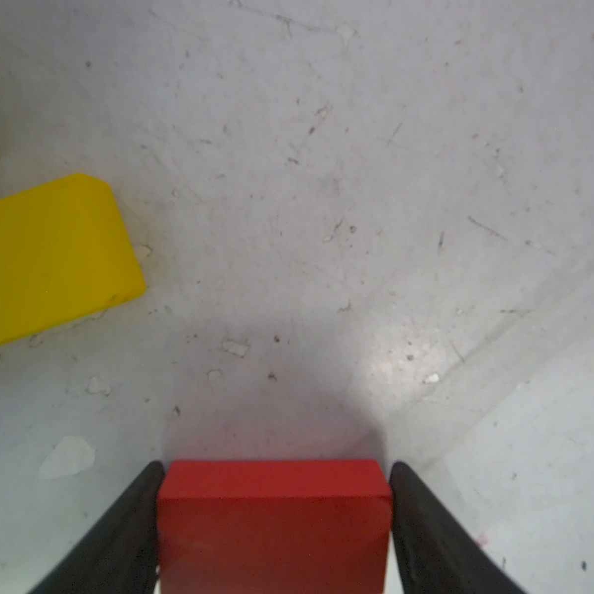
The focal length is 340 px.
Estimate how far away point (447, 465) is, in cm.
10.2
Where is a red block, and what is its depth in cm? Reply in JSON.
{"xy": [262, 526], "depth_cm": 8.3}
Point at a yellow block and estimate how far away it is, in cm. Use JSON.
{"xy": [27, 263], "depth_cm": 7.3}
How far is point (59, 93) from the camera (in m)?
0.08
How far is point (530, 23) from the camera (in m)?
0.08
